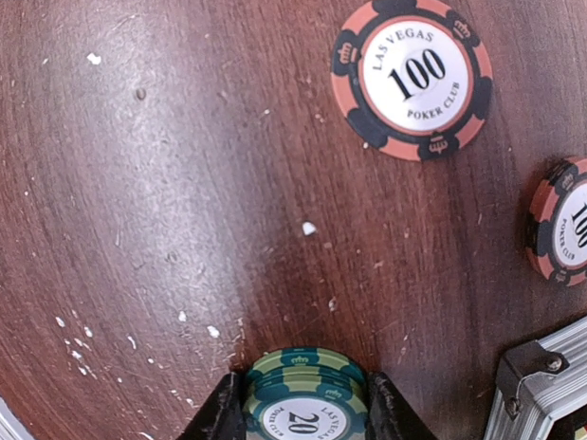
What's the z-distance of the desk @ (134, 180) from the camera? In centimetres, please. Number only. 8
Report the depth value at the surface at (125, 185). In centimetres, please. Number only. 8
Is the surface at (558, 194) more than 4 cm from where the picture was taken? Yes.
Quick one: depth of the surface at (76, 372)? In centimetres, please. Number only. 10
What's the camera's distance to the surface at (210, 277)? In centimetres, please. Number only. 8
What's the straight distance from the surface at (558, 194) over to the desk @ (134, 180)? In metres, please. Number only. 0.11
